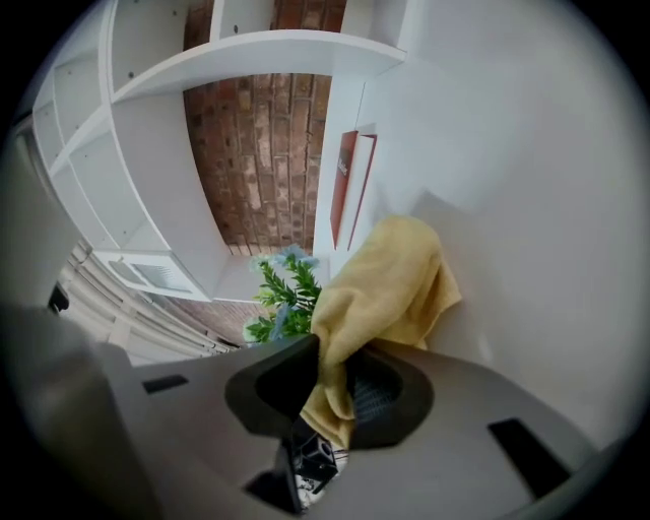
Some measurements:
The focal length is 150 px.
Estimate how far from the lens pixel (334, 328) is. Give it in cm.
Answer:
9.9 centimetres
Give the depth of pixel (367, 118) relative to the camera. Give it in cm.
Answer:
25.2 centimetres
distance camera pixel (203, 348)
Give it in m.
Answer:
1.876 metres
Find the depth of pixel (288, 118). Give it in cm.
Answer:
36.6 centimetres
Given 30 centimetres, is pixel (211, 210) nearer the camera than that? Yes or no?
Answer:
no
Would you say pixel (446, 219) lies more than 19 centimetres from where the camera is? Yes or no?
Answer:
no
